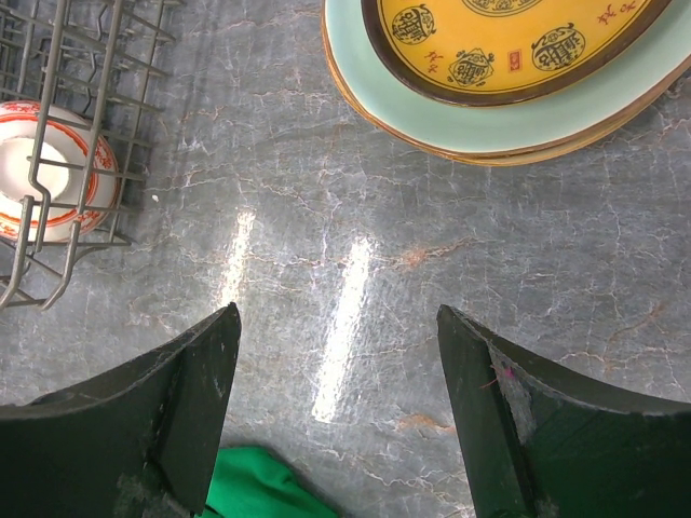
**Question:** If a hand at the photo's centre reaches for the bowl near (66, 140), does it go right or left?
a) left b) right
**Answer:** a) left

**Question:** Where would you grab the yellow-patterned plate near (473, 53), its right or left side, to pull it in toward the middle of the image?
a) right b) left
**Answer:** b) left

